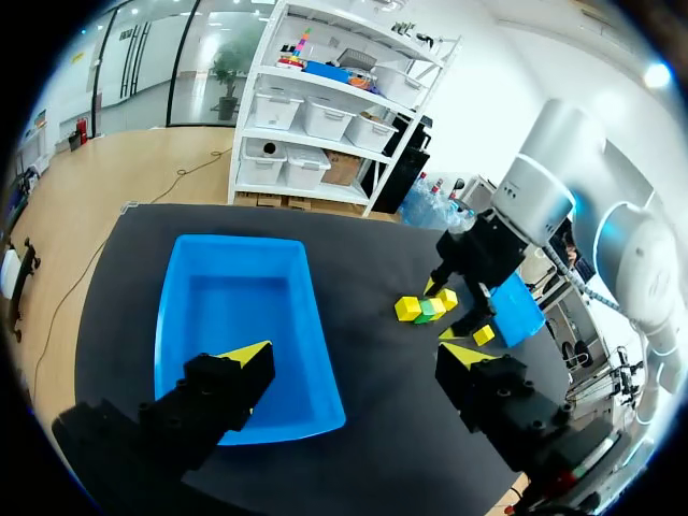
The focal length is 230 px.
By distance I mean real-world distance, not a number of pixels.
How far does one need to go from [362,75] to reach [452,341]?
1530 millimetres

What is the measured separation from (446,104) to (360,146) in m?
1.086

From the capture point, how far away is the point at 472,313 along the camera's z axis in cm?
26.7

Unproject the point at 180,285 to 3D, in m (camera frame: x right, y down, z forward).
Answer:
(-0.211, 0.027, 0.214)

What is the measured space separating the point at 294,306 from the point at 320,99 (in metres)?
1.619

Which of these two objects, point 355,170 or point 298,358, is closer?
point 298,358

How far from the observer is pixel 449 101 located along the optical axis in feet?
5.234

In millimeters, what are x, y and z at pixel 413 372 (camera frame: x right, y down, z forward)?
(88, 165, 304)

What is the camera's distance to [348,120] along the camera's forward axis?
1240mm

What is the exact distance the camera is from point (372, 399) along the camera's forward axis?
25.5 cm

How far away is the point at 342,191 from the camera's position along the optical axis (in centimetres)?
173.2

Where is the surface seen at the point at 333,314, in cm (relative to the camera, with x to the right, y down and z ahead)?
(-3.0, 7.5, 32.2)

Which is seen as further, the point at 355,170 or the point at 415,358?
the point at 355,170

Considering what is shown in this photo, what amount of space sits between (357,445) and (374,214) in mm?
1881

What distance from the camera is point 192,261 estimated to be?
0.245m

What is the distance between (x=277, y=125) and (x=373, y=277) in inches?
49.21

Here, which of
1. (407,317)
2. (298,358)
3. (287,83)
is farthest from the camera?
(287,83)

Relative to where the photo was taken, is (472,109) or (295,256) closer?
(295,256)

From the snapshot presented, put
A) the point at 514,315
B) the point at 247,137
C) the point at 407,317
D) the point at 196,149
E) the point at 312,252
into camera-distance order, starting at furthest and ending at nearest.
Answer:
the point at 196,149
the point at 247,137
the point at 514,315
the point at 312,252
the point at 407,317

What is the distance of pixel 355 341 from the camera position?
306 millimetres

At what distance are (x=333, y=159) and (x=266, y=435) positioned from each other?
1678 mm

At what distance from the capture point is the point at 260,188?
1.391 metres

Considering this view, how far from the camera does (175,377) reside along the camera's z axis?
0.156 meters
